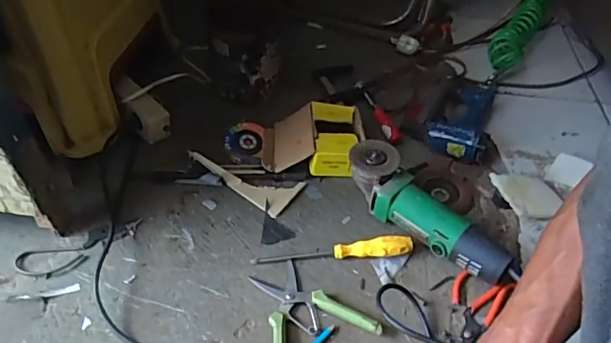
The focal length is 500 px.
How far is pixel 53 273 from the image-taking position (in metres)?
0.657

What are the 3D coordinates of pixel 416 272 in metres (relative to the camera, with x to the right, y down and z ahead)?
(0.153, 0.139, 0.692)

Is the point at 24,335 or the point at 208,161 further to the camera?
the point at 208,161

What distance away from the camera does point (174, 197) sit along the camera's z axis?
0.761 metres

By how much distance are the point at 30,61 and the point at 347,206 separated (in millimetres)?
485

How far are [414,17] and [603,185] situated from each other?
91.1cm

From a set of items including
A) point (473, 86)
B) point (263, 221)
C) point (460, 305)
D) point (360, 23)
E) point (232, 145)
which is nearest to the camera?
point (460, 305)

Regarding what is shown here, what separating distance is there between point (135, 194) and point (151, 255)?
0.369ft

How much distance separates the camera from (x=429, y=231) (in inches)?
26.83

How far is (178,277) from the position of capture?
0.664 meters

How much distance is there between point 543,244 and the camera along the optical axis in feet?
1.462

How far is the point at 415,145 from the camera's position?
0.864 m

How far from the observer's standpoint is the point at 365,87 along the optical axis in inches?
37.41

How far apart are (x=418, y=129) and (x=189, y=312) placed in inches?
19.14

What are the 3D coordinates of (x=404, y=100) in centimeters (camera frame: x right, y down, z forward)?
(18.6, -13.4, 94.5)

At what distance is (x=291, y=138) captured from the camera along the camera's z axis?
0.804 metres

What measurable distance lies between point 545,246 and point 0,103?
0.582 meters

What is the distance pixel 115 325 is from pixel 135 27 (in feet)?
1.750

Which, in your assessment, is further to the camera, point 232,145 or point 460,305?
point 232,145

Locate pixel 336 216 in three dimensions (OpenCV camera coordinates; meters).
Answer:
(0.047, 0.067, 0.749)

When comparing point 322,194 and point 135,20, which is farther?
point 135,20

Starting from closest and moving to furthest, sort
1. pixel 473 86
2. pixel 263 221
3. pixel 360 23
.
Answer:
pixel 263 221, pixel 473 86, pixel 360 23

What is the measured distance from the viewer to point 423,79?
39.22 inches
